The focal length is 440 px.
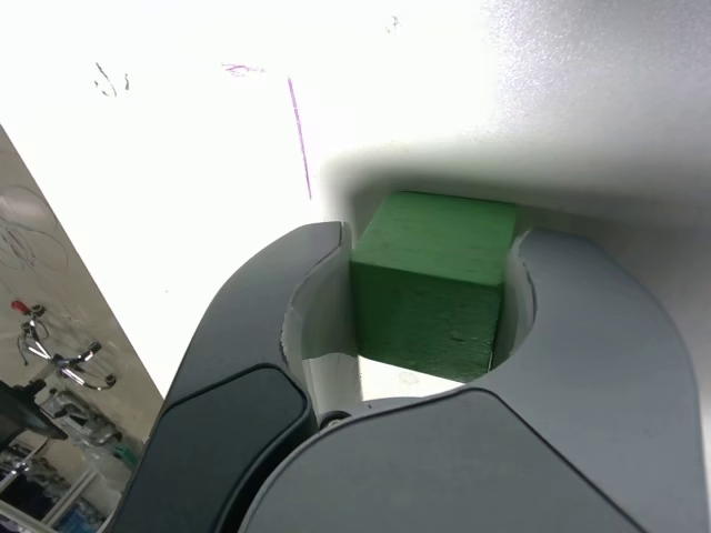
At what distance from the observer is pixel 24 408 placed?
2254 mm

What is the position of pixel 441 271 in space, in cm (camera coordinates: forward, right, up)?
(10.4, 2.1, -0.1)

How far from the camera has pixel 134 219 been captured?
209mm

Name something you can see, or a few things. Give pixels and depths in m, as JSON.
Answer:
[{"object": "green cube", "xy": [432, 284], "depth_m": 0.105}]

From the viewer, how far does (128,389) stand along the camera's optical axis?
8.431 ft

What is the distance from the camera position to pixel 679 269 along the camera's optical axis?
0.404 ft

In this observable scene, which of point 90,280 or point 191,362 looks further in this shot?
point 90,280

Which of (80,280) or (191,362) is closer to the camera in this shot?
(191,362)

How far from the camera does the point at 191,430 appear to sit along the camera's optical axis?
0.219ft

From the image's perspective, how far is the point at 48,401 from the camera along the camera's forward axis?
2.76 metres

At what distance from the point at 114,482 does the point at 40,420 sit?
5.182ft

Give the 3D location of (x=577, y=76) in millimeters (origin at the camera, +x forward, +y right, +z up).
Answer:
(103, 54, 46)

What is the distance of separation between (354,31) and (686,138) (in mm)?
87

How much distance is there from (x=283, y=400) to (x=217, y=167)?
122 millimetres

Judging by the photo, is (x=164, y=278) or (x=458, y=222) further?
(x=164, y=278)

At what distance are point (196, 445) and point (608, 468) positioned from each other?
0.184 feet

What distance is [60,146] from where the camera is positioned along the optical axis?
195 mm

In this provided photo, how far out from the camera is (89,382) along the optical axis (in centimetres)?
261.6
